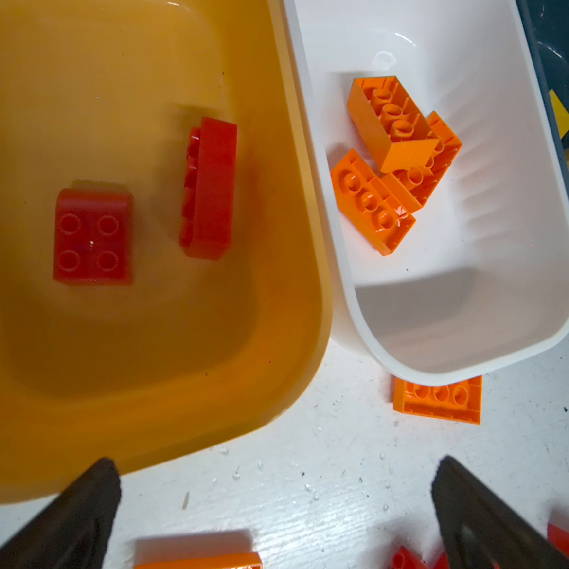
**Tell me the sideways distance I'd have to cover to line up with the yellow tub at pixel (1, 375). In centimetres, please.**
About 12.7 cm left, I think.

**fingertips to the plastic orange brick at pixel (368, 203) under 7.3 cm? Yes or no?**
no

**Determine how far the end effector tips are from the red block at pixel (203, 238). In centimetres, please.**
It's 10.5 cm.

**What is the distance between the camera and the yellow tub at pixel (1, 375) in centimetres?**
It's about 15.4 cm away.

**Work out how far the gripper fingertips are from the adjoining white tub at pixel (462, 305). In centimetres, please.**
20.8 cm in a straight line.

